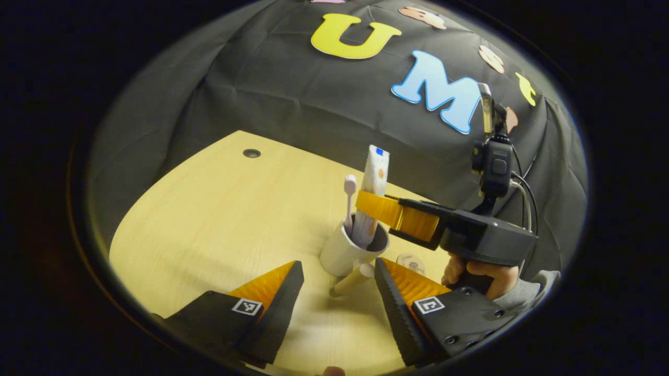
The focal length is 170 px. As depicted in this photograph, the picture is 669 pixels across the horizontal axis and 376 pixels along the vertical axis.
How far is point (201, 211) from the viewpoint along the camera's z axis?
0.235 m

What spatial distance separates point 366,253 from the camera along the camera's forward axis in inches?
7.71

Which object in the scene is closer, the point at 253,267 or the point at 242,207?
the point at 253,267

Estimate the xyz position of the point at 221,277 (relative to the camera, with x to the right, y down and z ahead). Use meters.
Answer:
(-0.159, 0.138, 0.165)

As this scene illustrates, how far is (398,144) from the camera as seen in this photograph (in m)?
0.620

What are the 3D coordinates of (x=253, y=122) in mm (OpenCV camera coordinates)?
(-346, -332, 598)

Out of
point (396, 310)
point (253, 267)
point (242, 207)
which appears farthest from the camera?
point (242, 207)

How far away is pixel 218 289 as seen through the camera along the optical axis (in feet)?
0.489

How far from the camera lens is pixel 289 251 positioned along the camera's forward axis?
25.4 cm

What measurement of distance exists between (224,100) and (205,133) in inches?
8.80

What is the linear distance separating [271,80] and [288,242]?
2.150ft

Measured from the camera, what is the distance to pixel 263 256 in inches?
8.89

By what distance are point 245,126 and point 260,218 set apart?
56.0 cm

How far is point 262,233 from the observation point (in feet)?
0.858

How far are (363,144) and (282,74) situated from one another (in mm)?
467

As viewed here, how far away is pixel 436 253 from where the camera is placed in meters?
0.374

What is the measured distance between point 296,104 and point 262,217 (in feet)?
1.673

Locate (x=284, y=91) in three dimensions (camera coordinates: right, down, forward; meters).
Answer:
(-0.192, -0.439, 0.519)

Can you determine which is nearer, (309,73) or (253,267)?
(253,267)

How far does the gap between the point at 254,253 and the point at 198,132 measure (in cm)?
82.2

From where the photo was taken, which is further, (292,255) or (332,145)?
(332,145)

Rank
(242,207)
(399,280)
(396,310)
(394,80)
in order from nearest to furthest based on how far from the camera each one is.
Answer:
(396,310), (399,280), (242,207), (394,80)

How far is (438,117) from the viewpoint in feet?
1.742
